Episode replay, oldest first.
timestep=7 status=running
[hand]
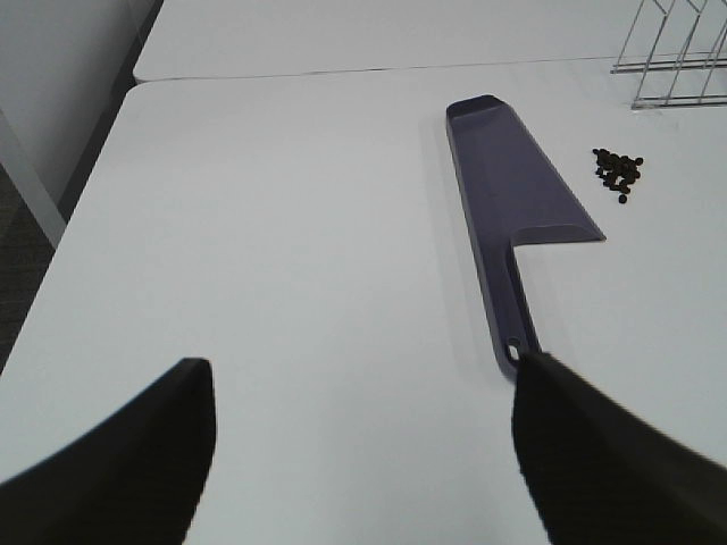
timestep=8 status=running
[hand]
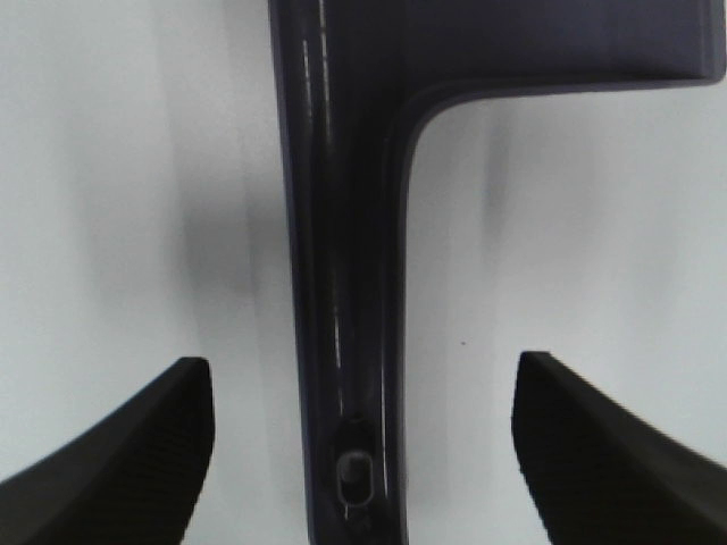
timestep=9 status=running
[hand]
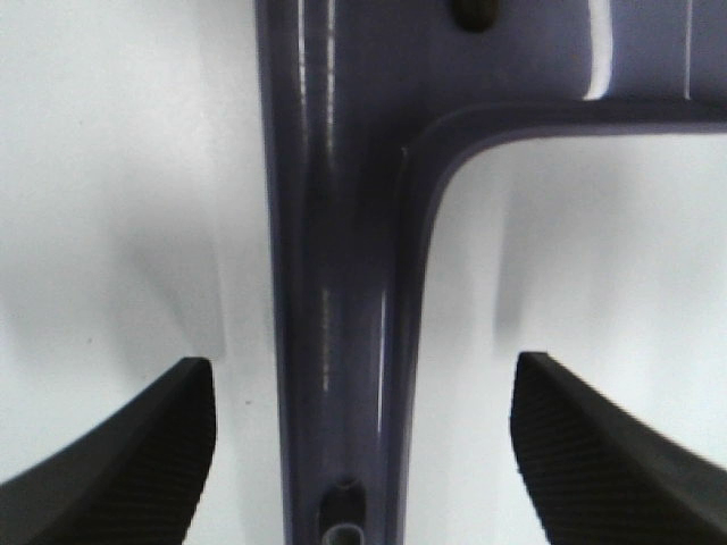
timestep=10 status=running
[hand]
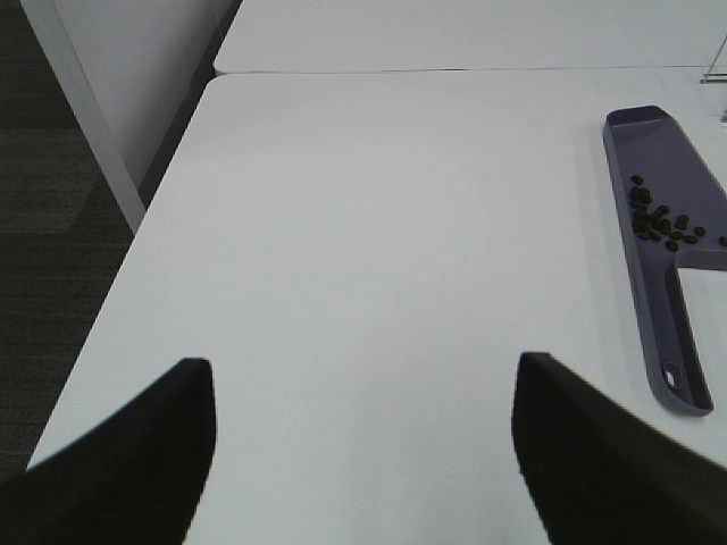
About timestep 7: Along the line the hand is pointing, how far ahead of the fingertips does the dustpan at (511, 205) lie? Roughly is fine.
Looks like 383 mm.
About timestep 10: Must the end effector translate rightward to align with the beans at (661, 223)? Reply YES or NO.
YES
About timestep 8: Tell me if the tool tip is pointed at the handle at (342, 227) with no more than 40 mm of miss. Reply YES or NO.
YES
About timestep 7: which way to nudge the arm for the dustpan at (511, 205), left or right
I'm going with right.
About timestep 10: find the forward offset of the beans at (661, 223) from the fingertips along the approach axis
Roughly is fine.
353 mm forward.
